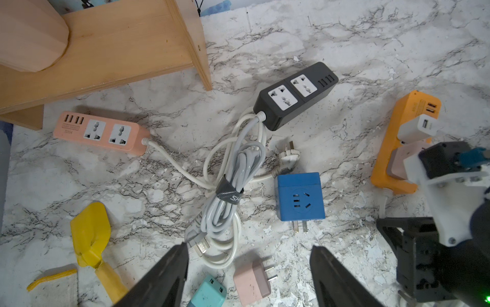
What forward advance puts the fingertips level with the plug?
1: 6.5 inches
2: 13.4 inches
1
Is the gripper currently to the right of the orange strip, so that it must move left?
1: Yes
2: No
2
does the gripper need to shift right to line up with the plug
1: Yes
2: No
1
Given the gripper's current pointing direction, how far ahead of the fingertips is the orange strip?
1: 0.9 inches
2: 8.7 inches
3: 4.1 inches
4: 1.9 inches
2
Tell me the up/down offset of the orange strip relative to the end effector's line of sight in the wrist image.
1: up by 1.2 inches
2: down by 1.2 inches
1
